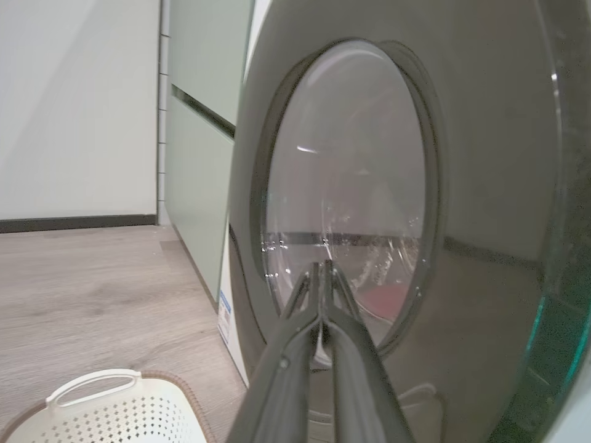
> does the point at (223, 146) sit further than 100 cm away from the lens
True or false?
false
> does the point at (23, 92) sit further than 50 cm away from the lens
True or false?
true
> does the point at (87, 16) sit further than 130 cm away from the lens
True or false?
false
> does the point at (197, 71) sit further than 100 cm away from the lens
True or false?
false
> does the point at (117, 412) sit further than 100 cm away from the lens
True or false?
false
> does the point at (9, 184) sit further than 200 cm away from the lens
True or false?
false
